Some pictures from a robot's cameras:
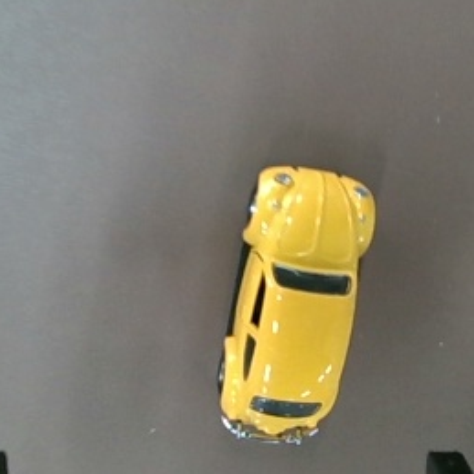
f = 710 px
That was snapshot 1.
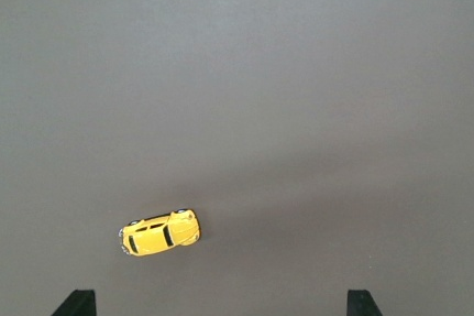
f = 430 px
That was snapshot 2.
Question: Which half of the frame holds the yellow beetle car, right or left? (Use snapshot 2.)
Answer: left

